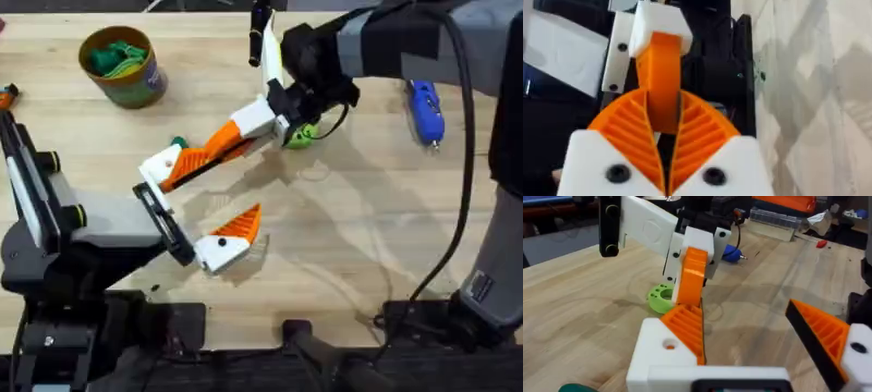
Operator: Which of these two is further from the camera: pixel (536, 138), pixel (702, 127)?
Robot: pixel (536, 138)
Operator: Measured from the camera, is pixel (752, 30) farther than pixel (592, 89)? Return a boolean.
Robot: true
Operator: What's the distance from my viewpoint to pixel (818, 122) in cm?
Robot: 31.8
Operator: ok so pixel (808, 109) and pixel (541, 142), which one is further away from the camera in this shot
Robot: pixel (541, 142)
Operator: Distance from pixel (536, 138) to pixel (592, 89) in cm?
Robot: 151.0
